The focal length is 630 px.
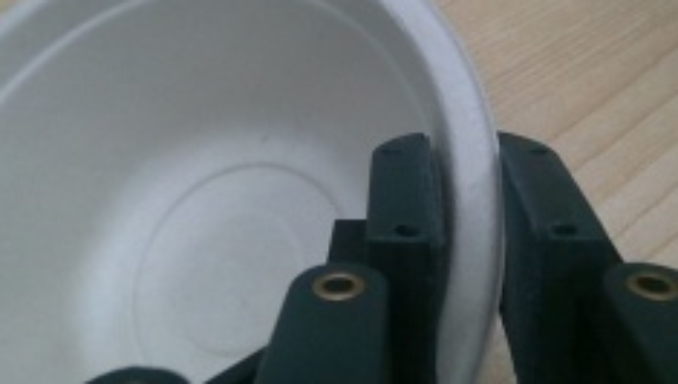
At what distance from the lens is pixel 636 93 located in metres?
0.17

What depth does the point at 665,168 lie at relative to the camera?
0.16 metres

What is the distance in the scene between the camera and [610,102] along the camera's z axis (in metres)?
0.17

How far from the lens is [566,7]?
19.2 cm

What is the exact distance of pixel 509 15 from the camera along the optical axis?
19.3 centimetres

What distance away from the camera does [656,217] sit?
15.8cm

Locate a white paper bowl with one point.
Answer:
[131, 226]

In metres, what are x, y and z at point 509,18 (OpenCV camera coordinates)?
(0.054, -0.055, 0.193)

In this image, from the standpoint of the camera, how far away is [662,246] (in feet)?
0.51

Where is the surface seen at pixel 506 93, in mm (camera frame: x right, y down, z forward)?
(50, -29, 181)

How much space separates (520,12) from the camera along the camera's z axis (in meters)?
0.19
